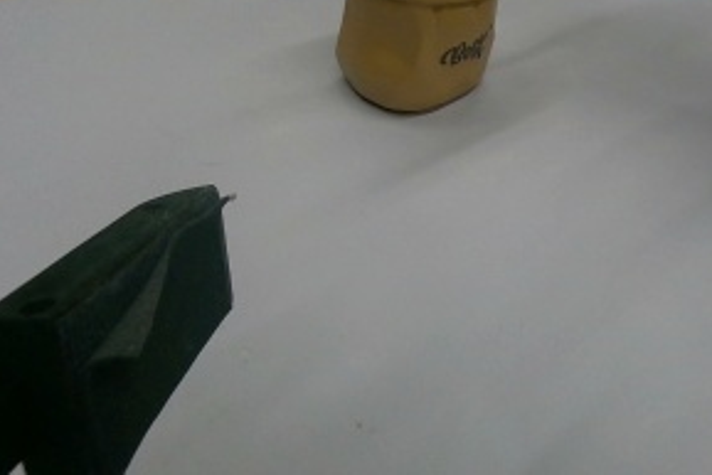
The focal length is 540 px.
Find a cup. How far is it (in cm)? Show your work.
Position in the image: (415, 35)
Opposite edges: (346, 2), (492, 25)
Size in pixels = sqrt((492 - 346)^2 + (25 - 2)^2) = 148 px
Real size ≈ 7.3 cm
Distance = focal length * real size / size in pixels = 540 * 7.3 / 148 = 26.6 cm
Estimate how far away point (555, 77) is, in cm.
32.5
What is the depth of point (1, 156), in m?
0.22
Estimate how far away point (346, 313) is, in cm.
18.6
